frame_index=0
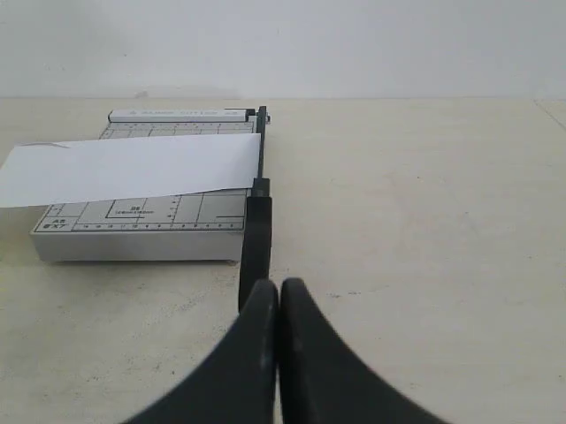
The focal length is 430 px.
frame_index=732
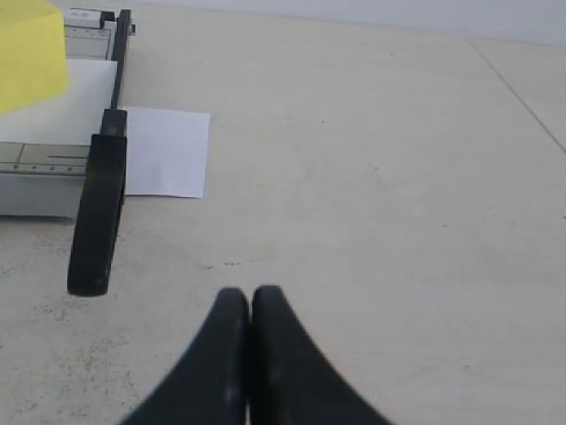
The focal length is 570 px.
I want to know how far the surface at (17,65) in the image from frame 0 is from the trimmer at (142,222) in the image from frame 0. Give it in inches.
18.4 inches
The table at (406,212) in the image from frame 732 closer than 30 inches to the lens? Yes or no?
yes
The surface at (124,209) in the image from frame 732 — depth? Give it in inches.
14.4 inches
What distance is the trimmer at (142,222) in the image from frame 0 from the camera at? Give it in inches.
14.1 inches
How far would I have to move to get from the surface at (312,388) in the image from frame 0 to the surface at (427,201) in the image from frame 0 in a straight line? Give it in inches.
15.7 inches
